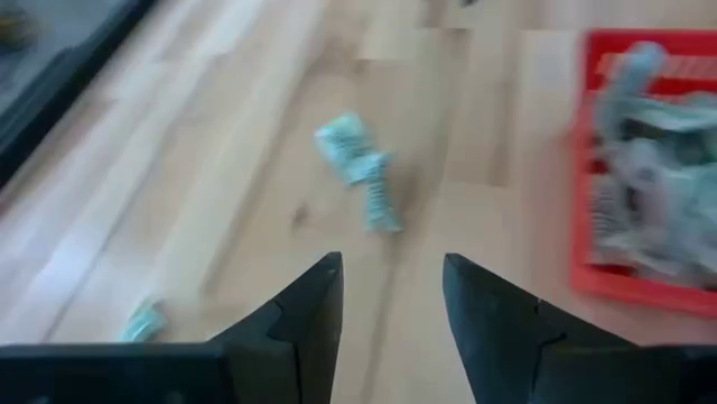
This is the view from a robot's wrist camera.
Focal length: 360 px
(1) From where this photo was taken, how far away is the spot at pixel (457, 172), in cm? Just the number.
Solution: 24.2
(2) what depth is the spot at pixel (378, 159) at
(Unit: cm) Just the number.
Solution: 23.6
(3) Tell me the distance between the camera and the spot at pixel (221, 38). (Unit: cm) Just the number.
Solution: 37.1
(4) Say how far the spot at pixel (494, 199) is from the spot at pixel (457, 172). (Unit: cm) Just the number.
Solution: 3.0
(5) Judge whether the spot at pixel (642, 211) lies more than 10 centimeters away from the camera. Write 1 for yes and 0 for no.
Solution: 1
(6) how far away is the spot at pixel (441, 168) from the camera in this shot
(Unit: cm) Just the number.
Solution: 24.6
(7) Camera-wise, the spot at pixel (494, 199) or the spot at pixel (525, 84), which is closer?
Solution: spot at pixel (494, 199)
